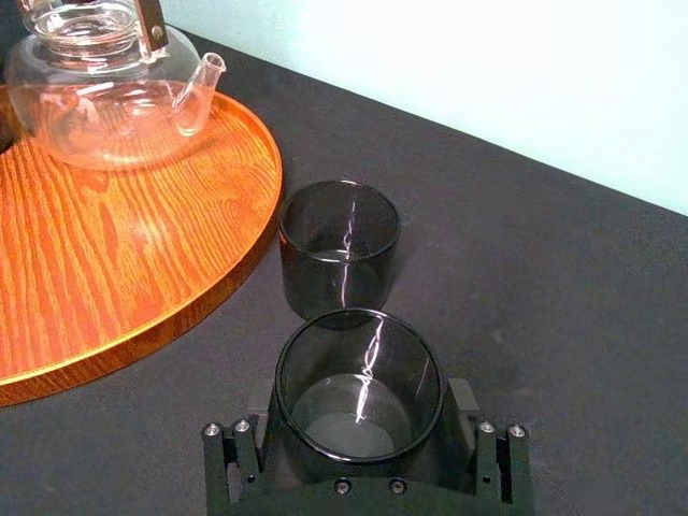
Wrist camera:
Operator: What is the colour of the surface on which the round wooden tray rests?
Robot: Black or dark grey
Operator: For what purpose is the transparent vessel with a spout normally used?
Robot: Brewing and pouring tea
Operator: Give the 3D distance separating the point at (442,194) and the point at (178,392). Answer in mm. Roughly is fine.
Robot: I'd say 234 mm.
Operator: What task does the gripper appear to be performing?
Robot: The gripper appears to be holding or moving a dark glass cup near another similar cup.
Operator: Work out how far the round orange-brown tray at (129,247) is from the point at (343,104). Answer in mm. Roughly is fine.
Robot: I'd say 251 mm.
Operator: Can you tell how far the round orange-brown tray at (129,247) is from the camera, in mm? Roughly is fine.
Robot: About 276 mm from the camera.
